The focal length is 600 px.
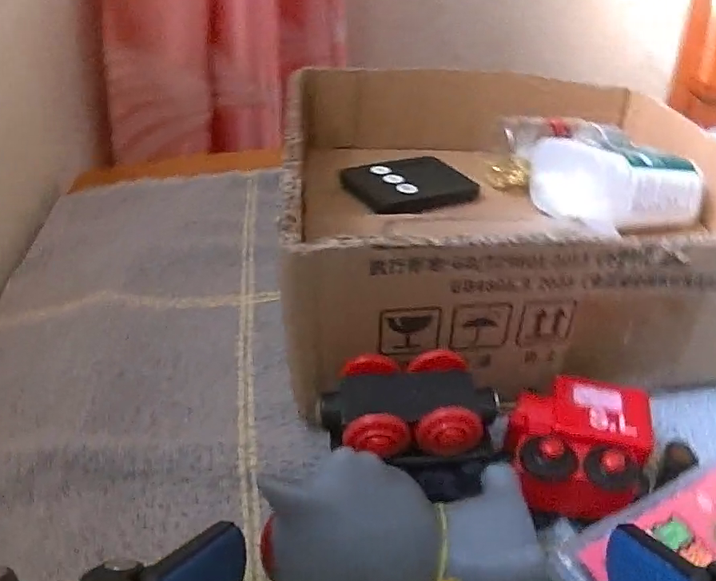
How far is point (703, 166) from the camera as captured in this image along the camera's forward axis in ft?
1.08

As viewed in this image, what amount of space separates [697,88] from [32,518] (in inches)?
46.12

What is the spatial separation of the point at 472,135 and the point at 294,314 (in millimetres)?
278

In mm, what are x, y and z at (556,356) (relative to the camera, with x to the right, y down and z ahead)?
(73, 23, 211)

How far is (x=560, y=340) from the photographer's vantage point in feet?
0.68

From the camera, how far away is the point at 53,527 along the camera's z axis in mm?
179

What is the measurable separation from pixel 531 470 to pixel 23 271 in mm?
295

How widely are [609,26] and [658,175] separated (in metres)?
0.97

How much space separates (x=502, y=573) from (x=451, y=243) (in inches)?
3.82

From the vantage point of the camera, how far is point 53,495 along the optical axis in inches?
7.41

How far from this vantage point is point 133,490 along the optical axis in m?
0.19

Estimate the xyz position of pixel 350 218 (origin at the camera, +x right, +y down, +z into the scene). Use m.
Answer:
(-0.004, -0.039, 0.318)

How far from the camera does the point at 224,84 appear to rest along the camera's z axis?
20.26 inches

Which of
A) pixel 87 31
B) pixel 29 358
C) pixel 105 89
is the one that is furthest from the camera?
pixel 105 89

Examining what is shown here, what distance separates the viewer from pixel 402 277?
0.602ft

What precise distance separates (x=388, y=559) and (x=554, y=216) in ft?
0.84

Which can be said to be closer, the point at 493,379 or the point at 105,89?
the point at 493,379

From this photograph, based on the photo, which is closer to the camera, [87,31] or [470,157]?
[470,157]

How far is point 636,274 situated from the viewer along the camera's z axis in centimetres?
19.2

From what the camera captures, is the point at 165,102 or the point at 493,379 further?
the point at 165,102

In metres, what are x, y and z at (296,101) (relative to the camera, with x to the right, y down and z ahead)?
(-0.035, -0.104, 0.314)

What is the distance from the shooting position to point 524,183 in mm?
361

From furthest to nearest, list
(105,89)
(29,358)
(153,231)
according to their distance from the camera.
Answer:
(105,89), (153,231), (29,358)
